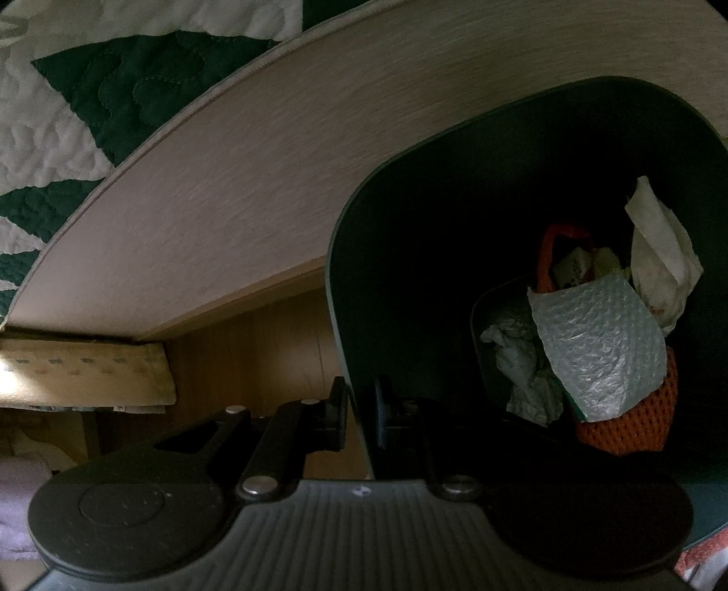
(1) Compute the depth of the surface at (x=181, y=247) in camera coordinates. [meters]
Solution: 0.300 m from the camera.
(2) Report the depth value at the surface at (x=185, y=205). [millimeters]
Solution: Depth: 232 mm.
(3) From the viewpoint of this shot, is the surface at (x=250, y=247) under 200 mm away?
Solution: no
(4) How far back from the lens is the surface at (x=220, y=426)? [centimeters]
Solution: It's roughly 8.1 cm from the lens.
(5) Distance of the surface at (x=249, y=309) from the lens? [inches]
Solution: Close to 23.5 in.
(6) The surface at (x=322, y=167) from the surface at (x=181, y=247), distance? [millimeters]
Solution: Roughly 174 mm.
